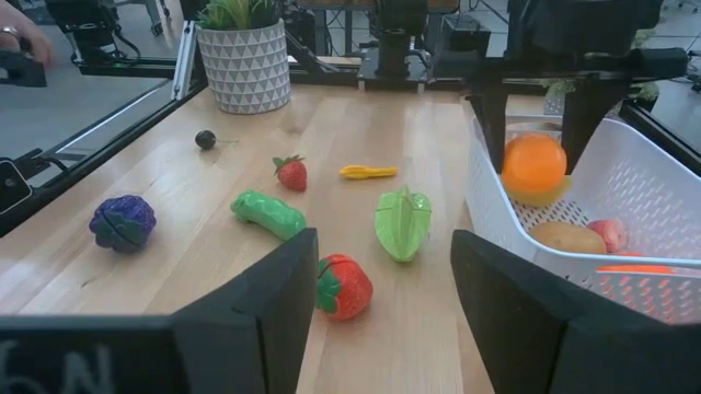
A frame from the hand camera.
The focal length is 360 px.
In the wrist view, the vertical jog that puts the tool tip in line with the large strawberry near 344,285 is 0.09 m down.
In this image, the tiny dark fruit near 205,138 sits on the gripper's left.
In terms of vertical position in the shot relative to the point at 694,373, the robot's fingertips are further up.
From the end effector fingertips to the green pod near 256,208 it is 0.25 m.
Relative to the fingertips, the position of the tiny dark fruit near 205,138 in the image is higher.
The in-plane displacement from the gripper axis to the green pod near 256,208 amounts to 0.10 m left and 0.07 m down.
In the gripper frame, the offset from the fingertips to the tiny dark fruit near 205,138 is 0.20 m left, 0.04 m down and 0.36 m forward.
